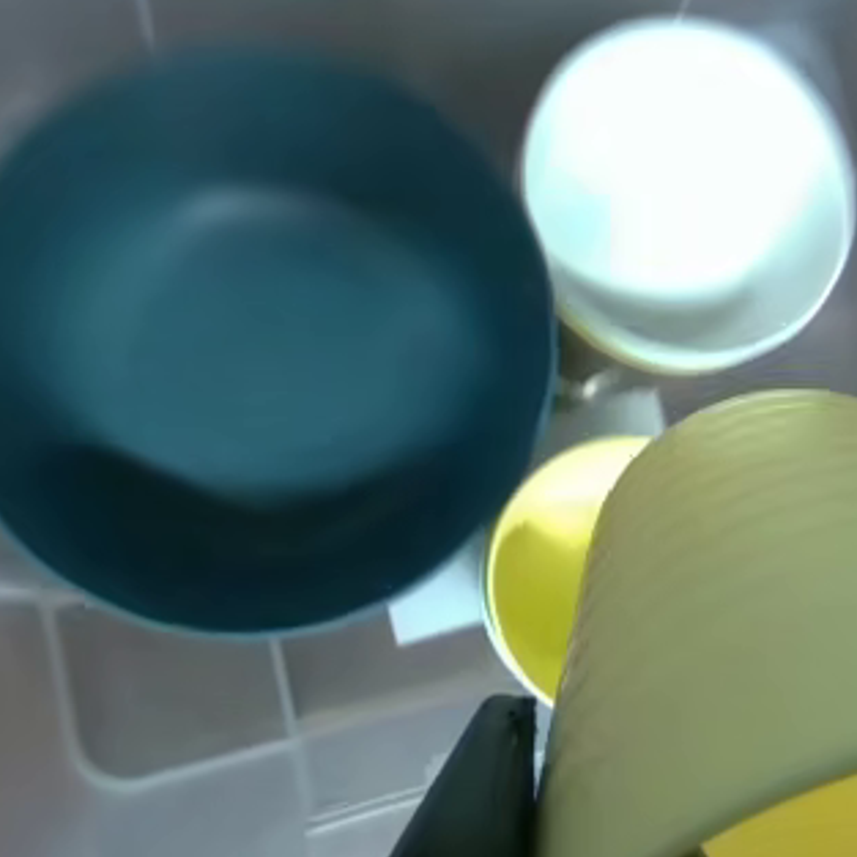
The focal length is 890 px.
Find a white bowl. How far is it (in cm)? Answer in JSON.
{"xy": [691, 187], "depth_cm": 35.3}
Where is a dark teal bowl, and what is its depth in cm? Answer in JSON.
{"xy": [245, 313], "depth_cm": 30.3}
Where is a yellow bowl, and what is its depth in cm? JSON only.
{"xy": [538, 551], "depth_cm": 22.8}
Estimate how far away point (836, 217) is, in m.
0.31
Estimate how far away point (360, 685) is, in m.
0.33
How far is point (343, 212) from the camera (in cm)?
30.3
